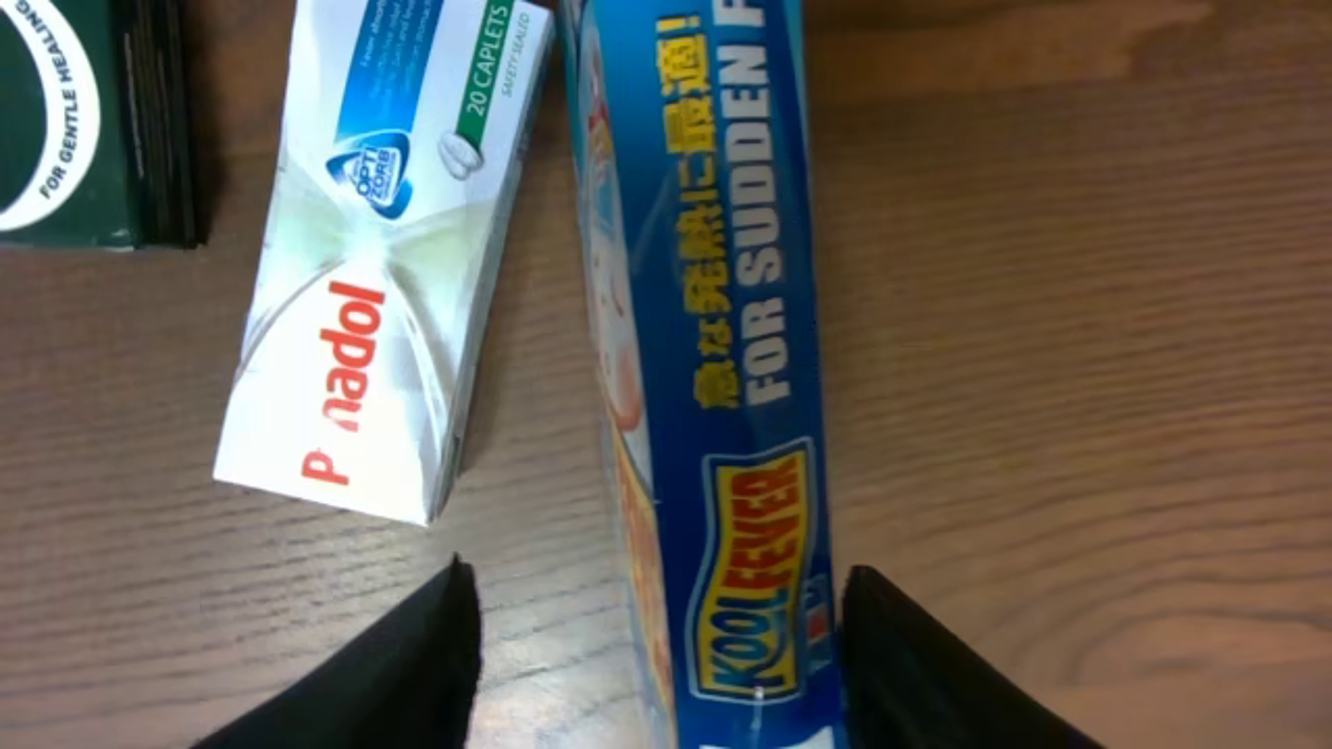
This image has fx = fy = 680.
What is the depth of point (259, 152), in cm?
16.7
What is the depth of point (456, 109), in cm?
14.0
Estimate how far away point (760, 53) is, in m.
0.068
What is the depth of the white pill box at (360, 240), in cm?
13.8
